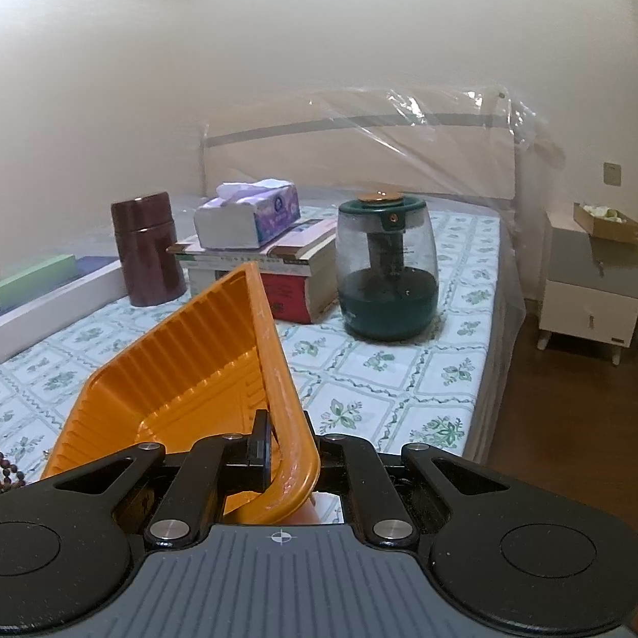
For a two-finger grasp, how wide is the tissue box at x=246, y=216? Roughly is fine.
87 mm

